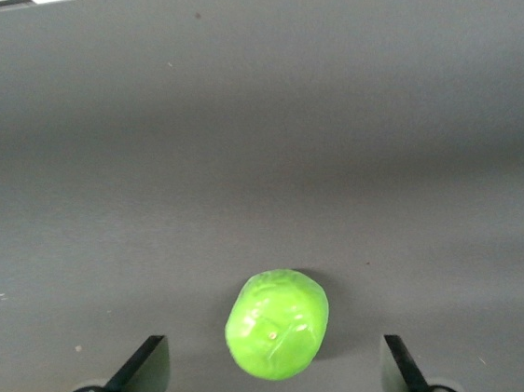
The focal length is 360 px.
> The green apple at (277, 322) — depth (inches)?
About 8.5 in.
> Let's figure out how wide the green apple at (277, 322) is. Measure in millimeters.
About 62 mm.
